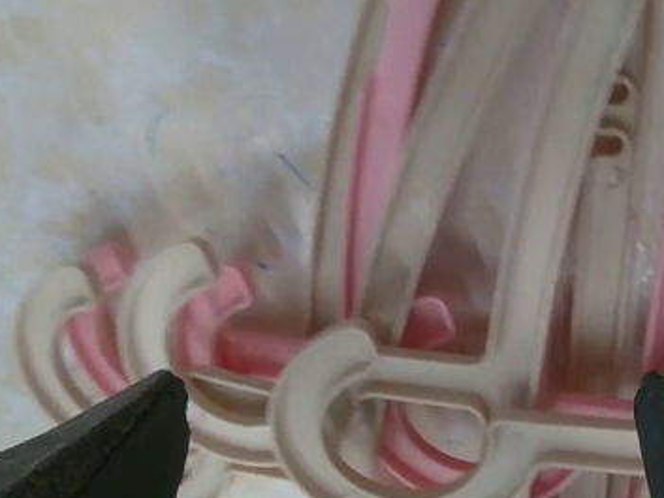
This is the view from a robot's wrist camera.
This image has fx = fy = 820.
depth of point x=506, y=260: 215 mm.
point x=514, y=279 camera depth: 220 mm.
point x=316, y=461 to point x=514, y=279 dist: 83 mm.
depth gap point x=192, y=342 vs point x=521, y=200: 69 mm.
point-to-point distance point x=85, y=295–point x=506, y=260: 142 mm.
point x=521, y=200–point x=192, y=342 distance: 126 mm.
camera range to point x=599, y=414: 233 mm.
